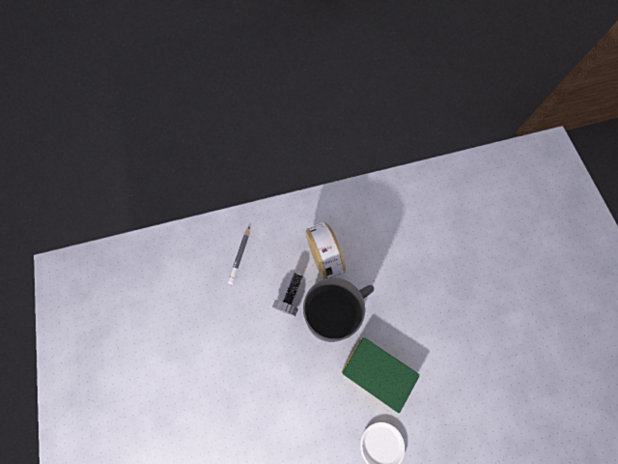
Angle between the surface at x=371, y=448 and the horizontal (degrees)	0
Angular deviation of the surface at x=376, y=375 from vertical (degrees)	90
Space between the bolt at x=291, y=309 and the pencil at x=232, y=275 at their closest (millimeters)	76
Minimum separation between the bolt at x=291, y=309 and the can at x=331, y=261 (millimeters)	26
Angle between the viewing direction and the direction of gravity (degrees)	18
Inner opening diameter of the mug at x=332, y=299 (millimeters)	76
